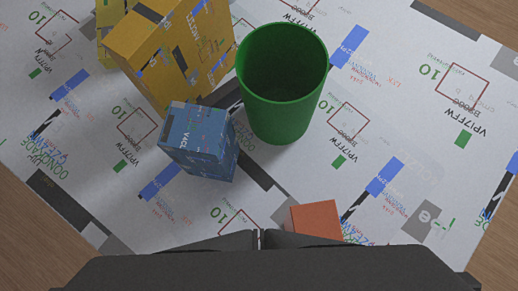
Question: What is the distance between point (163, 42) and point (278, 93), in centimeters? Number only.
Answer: 17.9

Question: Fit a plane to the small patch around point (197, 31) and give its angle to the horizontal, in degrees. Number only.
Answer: 90

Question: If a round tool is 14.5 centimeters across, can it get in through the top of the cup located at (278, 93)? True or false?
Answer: False.

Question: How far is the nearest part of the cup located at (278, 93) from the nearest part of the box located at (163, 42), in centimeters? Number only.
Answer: 5.1

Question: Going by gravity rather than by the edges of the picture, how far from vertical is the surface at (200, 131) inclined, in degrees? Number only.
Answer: 90

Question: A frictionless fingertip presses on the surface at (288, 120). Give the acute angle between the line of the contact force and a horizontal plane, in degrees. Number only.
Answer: 1

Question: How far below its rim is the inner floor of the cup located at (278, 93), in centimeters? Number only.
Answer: 12.6

